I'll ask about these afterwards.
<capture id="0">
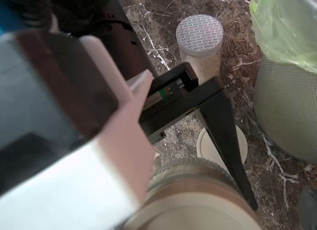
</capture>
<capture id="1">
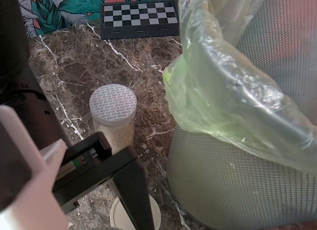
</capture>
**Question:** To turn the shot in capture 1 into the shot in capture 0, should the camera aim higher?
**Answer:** no

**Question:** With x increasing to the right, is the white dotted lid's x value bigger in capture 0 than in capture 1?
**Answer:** yes

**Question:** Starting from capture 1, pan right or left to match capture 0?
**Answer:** left

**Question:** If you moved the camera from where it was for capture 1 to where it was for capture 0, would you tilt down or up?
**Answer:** down

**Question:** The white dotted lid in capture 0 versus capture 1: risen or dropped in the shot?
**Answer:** risen

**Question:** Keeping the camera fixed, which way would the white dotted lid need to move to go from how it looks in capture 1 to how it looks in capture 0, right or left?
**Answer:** right

